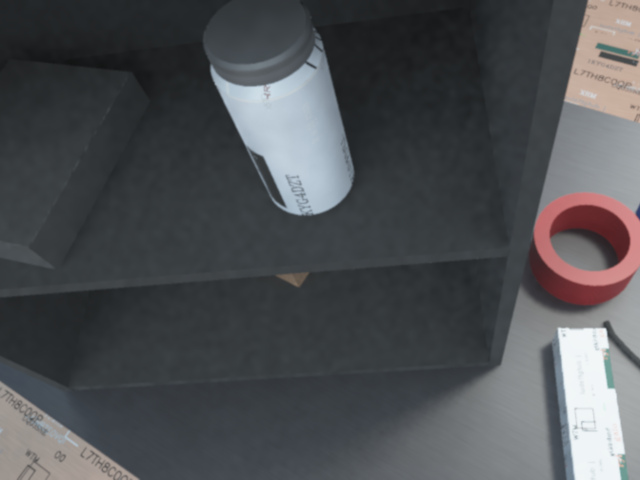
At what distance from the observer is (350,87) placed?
1.487 ft

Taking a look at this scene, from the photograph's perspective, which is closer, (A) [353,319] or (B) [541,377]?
(B) [541,377]

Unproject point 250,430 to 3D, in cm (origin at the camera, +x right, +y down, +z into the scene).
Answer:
(-6.9, 19.0, 59.3)

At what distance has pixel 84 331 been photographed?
67.2 centimetres

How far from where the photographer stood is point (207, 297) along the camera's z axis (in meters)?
0.662

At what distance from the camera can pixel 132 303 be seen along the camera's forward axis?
67.8 cm

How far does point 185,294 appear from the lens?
0.670m

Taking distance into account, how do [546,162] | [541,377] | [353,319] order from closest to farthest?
[546,162], [541,377], [353,319]

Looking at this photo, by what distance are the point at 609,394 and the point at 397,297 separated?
0.219 m

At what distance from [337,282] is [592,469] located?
0.300m

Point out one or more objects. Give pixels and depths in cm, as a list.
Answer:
- jar [281, 100]: 30.2 cm

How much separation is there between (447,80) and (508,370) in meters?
0.295

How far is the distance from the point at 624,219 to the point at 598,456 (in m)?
0.231

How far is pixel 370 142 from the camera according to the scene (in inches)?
16.68

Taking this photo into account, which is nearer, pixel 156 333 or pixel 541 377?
pixel 541 377

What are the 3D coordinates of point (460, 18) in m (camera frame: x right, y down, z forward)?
(0.112, -0.178, 0.466)

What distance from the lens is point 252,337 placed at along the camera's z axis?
2.060 feet

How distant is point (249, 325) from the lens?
2.086 feet
